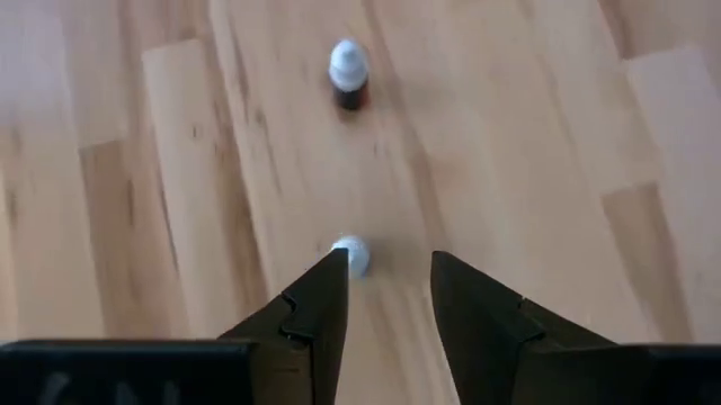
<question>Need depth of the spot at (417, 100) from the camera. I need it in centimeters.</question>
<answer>20.3 centimetres</answer>
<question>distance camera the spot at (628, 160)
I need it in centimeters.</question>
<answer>19.6 centimetres</answer>
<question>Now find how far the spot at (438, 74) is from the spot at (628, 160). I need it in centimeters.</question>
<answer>11.3 centimetres</answer>
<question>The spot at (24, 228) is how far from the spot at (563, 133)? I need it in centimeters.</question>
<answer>29.9 centimetres</answer>
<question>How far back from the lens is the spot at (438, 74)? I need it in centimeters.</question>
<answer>20.5 centimetres</answer>
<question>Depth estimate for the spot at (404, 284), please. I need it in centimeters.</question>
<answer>18.9 centimetres</answer>
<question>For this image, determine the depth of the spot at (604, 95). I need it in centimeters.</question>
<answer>20.1 centimetres</answer>
